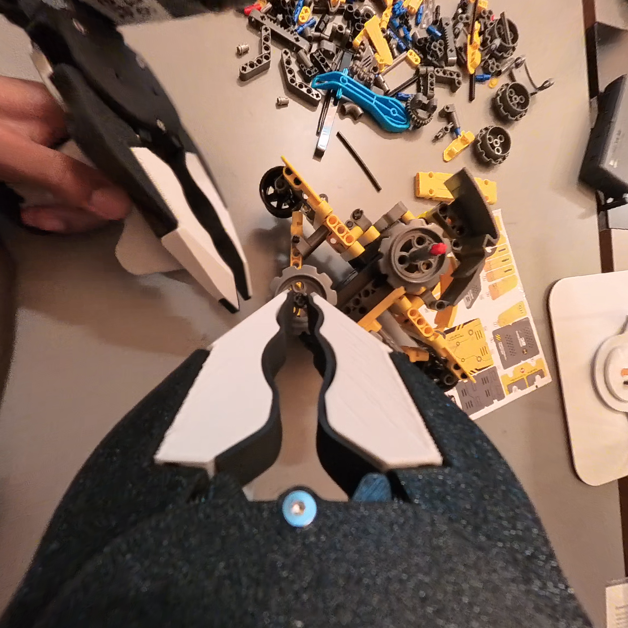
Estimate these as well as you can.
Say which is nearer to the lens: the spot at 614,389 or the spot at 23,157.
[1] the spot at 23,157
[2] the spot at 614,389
1
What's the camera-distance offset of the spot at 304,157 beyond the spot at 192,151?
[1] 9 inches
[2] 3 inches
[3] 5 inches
2
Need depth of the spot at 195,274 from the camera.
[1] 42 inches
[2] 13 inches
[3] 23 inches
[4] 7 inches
4
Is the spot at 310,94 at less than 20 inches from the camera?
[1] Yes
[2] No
1
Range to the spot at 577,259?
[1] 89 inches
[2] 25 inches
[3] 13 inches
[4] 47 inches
3
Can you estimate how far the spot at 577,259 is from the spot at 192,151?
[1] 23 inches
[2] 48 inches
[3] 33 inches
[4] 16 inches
4
